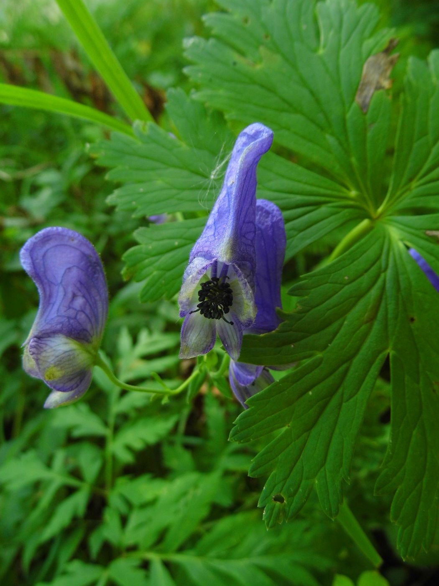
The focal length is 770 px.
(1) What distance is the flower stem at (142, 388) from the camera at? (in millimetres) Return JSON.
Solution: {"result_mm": 114}
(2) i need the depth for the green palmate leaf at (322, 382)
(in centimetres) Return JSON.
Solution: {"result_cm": 11.4}
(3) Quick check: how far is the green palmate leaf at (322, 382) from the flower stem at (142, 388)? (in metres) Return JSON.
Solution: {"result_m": 0.027}
